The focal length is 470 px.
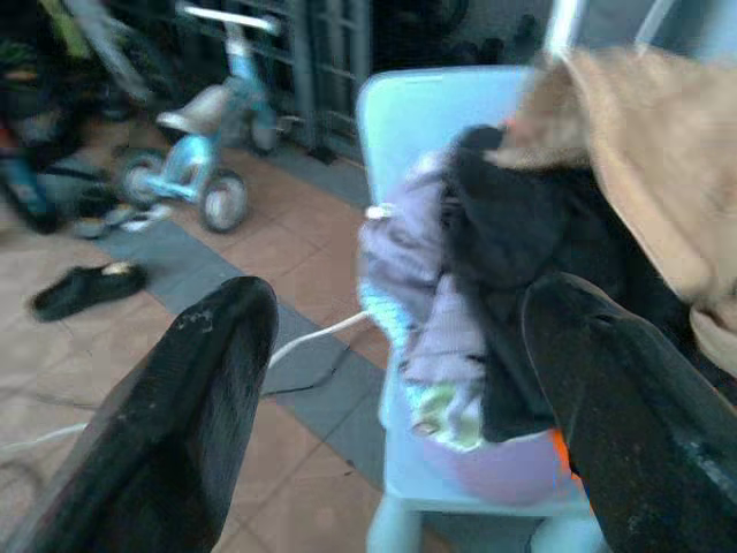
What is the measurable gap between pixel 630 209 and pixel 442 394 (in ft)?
0.50

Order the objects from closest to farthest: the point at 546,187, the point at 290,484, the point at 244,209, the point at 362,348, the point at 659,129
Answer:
the point at 659,129 < the point at 546,187 < the point at 290,484 < the point at 362,348 < the point at 244,209

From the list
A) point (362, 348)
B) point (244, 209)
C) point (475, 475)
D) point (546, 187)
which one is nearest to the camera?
point (546, 187)

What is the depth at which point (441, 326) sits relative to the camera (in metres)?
0.28

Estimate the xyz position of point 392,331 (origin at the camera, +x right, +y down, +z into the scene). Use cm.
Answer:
(1.6, 3.8, 32.7)

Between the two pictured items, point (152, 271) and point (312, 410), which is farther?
point (152, 271)

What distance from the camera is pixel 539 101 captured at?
0.33 meters

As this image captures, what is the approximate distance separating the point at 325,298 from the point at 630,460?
3.298 ft

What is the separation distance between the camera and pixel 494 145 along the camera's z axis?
386 millimetres

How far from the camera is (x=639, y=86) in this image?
0.28m

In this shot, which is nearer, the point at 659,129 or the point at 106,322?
the point at 659,129

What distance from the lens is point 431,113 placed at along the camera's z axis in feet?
1.60

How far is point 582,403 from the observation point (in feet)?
0.26

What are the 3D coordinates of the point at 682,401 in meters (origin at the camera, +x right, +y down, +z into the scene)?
(0.041, 0.016, 0.060)

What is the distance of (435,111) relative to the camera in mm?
487

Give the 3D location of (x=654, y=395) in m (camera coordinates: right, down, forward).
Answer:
(0.038, 0.016, 0.062)

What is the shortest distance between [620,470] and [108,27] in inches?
62.24

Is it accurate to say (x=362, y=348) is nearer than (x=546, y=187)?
No

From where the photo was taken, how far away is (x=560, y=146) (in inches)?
13.09

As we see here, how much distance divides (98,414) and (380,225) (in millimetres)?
293

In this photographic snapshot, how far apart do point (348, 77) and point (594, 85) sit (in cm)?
102.3

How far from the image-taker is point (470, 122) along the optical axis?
1.608ft

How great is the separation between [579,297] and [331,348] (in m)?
0.93
